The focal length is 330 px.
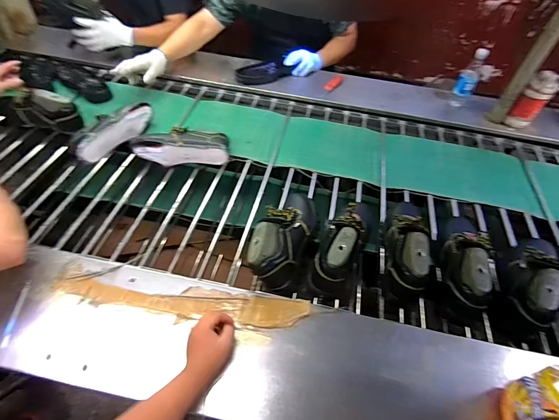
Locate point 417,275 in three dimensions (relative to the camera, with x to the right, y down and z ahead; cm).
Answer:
(27.8, 13.2, 65.8)

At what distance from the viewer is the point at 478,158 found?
1107mm

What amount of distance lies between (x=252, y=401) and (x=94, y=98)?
1.108m

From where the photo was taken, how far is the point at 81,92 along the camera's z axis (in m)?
1.142

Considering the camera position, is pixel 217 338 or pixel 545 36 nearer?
pixel 217 338

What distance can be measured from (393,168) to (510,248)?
0.383m

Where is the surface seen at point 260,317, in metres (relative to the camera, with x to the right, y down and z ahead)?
(-0.039, 0.216, 0.657)

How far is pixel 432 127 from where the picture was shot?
1.202 metres

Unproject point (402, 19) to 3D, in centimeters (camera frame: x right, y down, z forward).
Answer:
(82.9, -128.6, 220.5)

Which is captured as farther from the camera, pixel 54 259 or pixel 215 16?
pixel 215 16

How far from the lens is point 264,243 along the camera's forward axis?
2.310 ft

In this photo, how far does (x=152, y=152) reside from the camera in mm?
932

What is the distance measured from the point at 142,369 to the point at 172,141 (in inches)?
22.66

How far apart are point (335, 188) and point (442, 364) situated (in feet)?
1.730

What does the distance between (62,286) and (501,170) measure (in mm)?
1279

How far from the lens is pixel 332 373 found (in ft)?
1.981

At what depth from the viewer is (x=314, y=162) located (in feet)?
3.396

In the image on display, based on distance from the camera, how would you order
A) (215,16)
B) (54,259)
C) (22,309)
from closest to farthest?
(22,309) → (54,259) → (215,16)

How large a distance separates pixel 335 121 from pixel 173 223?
70.3 centimetres

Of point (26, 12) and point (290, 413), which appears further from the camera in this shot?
point (26, 12)

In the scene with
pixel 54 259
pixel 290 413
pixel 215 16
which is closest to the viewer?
pixel 290 413

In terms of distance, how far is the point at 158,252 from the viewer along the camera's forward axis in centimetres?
110.7

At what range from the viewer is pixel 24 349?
588 mm
